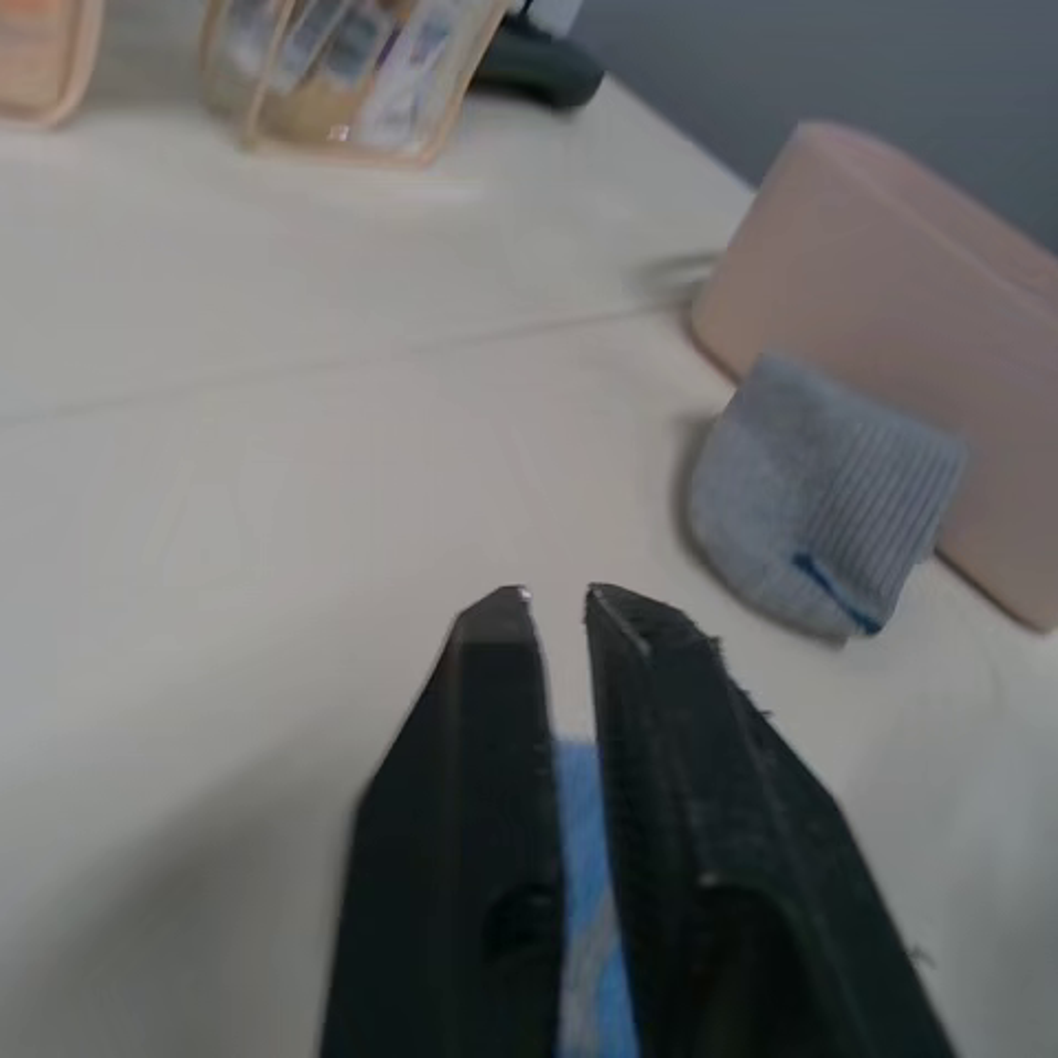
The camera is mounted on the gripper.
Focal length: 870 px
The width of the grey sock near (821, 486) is 8.1 cm.
